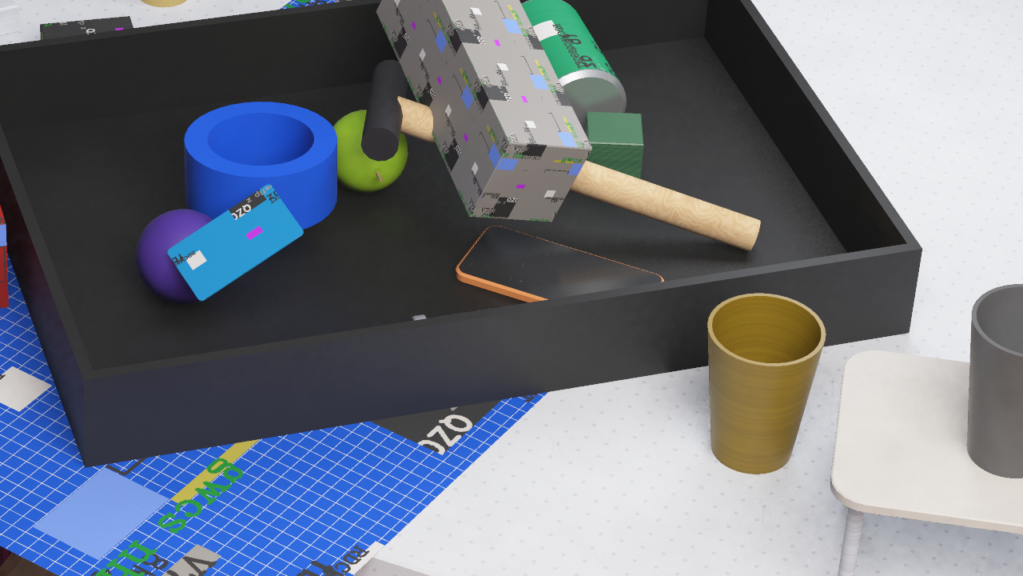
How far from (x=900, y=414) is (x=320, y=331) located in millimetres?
444

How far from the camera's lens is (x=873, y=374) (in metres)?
2.32

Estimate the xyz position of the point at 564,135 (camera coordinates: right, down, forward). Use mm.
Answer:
(37, -107, 2496)

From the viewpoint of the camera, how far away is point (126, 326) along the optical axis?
8.186 ft

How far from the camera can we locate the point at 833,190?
2.62 metres

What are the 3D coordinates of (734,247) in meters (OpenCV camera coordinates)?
(0.164, -0.030, 2.611)

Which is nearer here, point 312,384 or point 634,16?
point 312,384

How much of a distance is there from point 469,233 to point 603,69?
16.8 centimetres

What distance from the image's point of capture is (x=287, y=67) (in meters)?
2.72

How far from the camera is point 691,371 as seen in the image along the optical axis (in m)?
2.50

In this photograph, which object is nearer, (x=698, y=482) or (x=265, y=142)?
(x=698, y=482)

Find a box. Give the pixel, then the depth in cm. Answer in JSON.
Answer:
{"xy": [490, 103], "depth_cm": 248.9}

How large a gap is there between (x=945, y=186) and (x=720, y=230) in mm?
209

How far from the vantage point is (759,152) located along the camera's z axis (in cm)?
271.1

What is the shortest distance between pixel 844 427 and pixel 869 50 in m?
0.64

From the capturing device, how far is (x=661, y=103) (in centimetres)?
275.6

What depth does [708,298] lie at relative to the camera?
2.46 meters

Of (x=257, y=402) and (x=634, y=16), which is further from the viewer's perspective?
(x=634, y=16)
